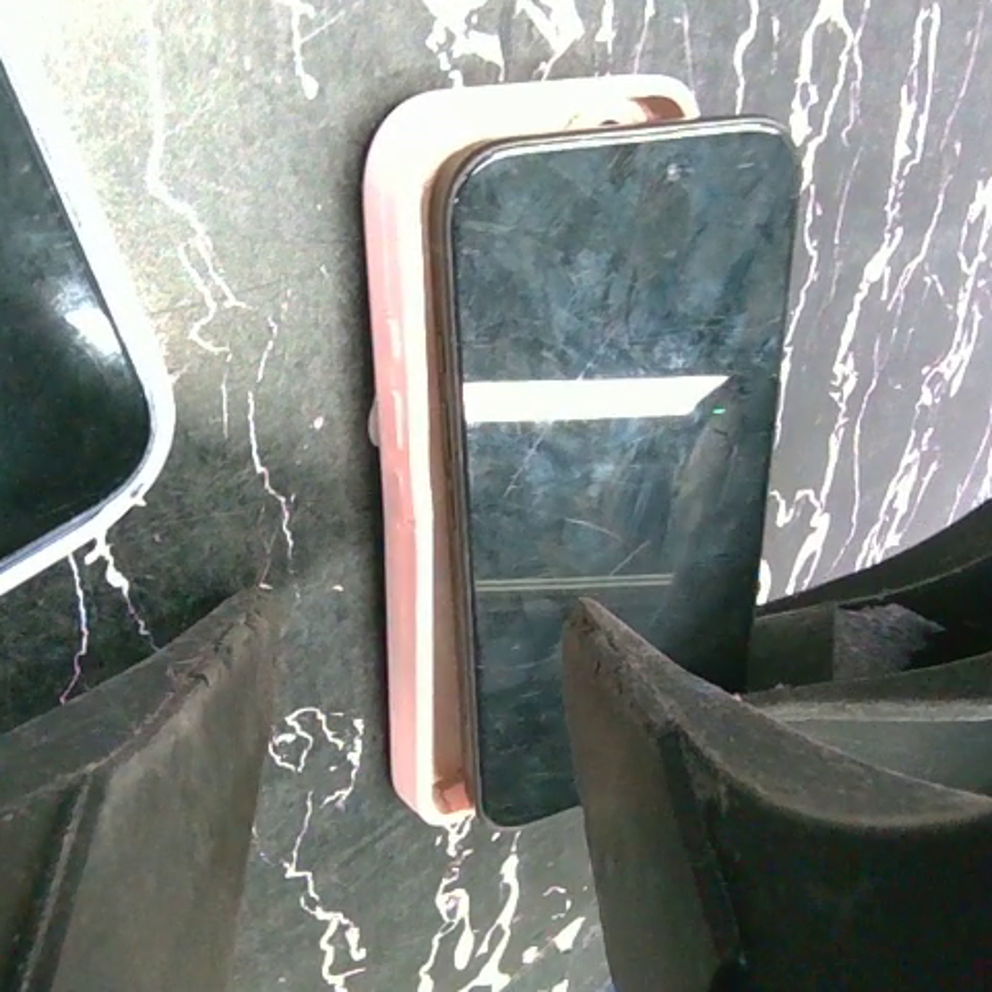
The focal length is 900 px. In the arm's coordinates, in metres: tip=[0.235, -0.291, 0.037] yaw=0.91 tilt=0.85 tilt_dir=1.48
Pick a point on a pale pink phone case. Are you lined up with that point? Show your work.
Pale pink phone case: pixel (443, 122)
Going straight down, the gripper lands at: (335, 563)
Offset right in the picture ≈ 0.016 m
Offset up in the picture ≈ 0.074 m
Picture right, in the arm's axes = (cos(yaw), sin(yaw)) = (cos(0.91), sin(0.91)) = (0.614, 0.790)
Picture up, in the arm's axes = (-sin(yaw), cos(yaw)) = (-0.790, 0.614)
Move = offset right * picture right + offset up * picture up = 0.016 * (0.614, 0.790) + 0.074 * (-0.790, 0.614) = (-0.049, 0.058) m
Goal = tip + move = (0.235, -0.291) + (-0.049, 0.058) = (0.186, -0.233) m
Distance to move = sqrt((-0.049)^2 + 0.058^2) = 0.076 m
Lined up (within 0.02 m)? 0.076 >= 0.02, so no
